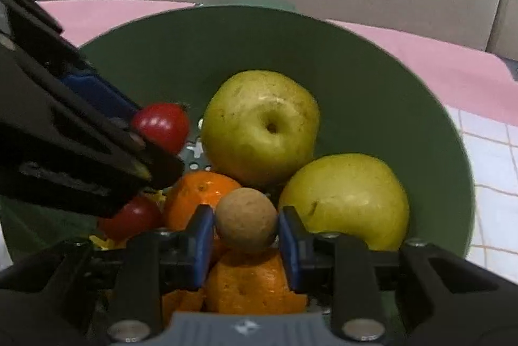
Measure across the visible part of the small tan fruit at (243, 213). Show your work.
Real size ≈ 2.4 cm
Edges: (232, 192), (262, 251)
Apparent size = √((262 − 232)² + (251 − 192)²) = 66 px
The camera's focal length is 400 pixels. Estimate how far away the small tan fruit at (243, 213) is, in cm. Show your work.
Distance = focal length × real size ÷ apparent size = 400 × 2.4 ÷ 66 = 14.5 cm
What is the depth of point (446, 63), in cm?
33.2
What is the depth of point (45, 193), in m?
0.090
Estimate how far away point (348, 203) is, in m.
0.166
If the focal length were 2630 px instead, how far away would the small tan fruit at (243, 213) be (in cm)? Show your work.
Distance = focal length × real size ÷ apparent size = 2630 × 2.4 ÷ 66 = 95.6 cm
